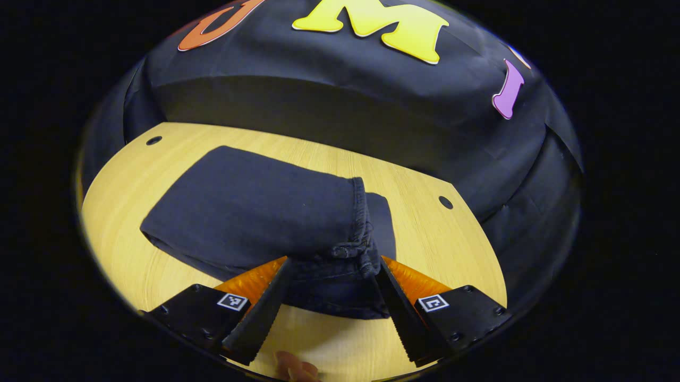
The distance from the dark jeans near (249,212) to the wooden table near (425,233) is 0.300 m.
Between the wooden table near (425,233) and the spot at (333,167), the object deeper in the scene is the spot at (333,167).
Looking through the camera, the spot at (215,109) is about 0.311 m away.
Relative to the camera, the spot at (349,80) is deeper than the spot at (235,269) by 0.141 m.
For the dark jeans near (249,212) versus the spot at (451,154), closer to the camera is the dark jeans near (249,212).
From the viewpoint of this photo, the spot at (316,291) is 0.145 m away.
